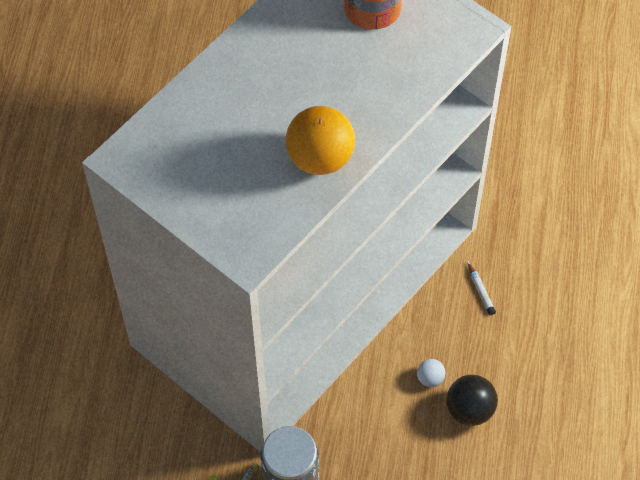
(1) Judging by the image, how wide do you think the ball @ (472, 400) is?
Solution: 0.07 m
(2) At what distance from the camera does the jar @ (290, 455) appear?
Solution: 2.08 m
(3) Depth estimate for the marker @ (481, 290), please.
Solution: 2.33 m
